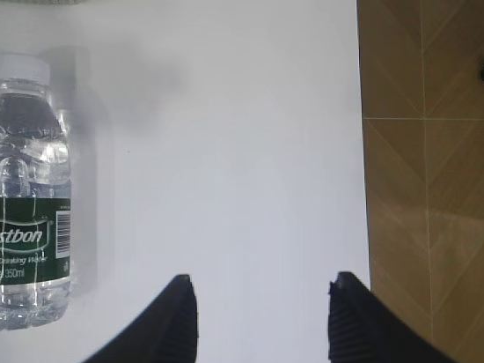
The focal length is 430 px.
How far do I need to slide sideways to line up with the bottle?
1. 14.7 cm right
2. 14.7 cm left
2. 14.7 cm left
After going 11 cm forward, am I still short of the bottle?
1. No
2. Yes
2. Yes
